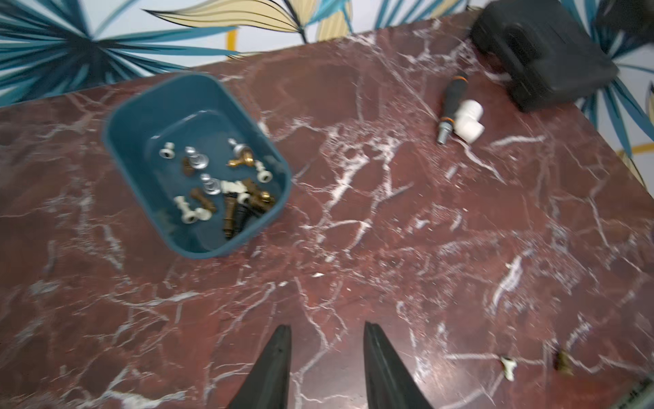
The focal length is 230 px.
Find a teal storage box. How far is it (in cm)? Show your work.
Pixel: (134, 117)
Edge pixels: (147, 89), (251, 239)
Span in pixels = √((251 - 147)² + (239 - 89)²) = 183 px
Actual span ≈ 25.1 cm
Depth = focal length · actual span / span in pixels = 230 · 25.1 / 183 = 31.5 cm
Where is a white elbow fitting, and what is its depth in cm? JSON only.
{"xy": [469, 120], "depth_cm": 40.5}
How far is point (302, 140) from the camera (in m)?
0.396
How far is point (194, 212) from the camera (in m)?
0.323
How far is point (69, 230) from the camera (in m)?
0.312
